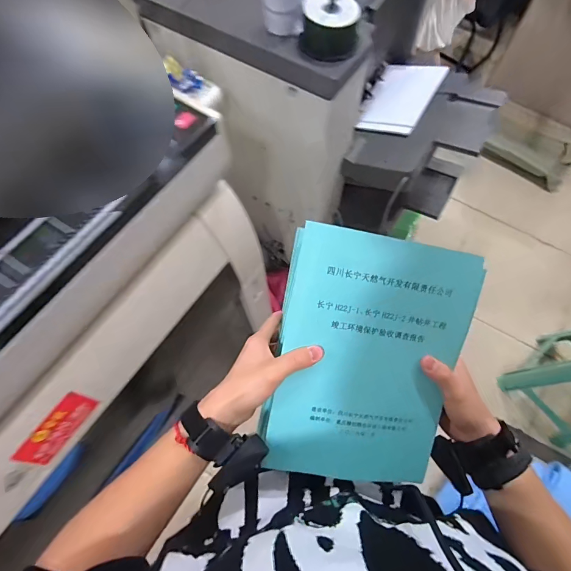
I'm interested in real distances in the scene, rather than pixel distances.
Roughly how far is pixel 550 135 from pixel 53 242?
2.61 metres

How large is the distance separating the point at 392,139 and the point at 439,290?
88.4 centimetres

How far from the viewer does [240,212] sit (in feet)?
2.88

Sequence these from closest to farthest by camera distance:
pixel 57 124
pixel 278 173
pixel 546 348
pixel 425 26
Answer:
pixel 57 124, pixel 278 173, pixel 425 26, pixel 546 348

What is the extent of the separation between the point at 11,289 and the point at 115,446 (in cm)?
69.8

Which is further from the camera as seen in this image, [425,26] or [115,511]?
[425,26]

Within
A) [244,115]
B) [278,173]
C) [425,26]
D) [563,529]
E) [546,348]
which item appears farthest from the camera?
[546,348]

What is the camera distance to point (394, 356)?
0.40 metres

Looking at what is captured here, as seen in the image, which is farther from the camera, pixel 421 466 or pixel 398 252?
pixel 421 466

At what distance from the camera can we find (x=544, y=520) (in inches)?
14.01

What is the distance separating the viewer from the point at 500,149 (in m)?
2.07

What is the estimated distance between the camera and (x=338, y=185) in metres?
1.23

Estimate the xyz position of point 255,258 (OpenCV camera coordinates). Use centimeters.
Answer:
(-8.3, -7.5, 101.7)

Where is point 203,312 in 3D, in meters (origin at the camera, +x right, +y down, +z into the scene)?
(-0.272, 0.096, 1.205)

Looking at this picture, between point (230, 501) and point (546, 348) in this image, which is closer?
point (230, 501)

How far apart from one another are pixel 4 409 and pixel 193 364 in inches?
24.17

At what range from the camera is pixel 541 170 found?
211.4cm

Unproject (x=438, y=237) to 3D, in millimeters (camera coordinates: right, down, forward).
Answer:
(772, -239, 1715)

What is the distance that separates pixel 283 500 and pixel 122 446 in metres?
0.78

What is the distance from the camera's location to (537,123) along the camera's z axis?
204.1 centimetres

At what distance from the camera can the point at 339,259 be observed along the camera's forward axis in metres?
0.38

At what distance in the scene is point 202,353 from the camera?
121.1 cm

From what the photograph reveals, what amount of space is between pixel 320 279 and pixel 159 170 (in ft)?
1.10
